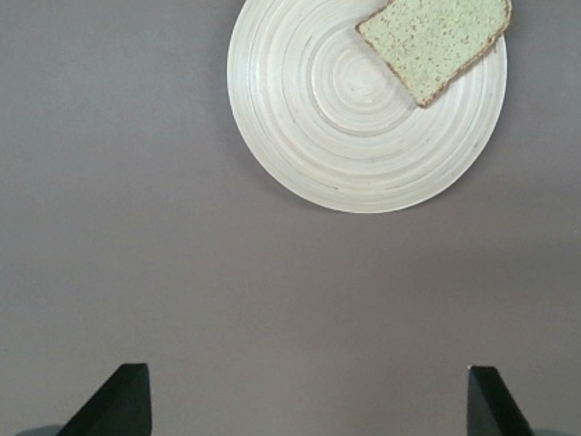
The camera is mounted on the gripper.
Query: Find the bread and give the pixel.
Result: (x=439, y=24)
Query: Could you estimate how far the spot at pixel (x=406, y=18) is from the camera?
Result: Approximately 55.6 centimetres.
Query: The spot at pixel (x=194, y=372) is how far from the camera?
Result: It's roughly 69.6 centimetres from the lens.
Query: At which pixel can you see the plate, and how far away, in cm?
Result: (x=326, y=105), 61.1 centimetres
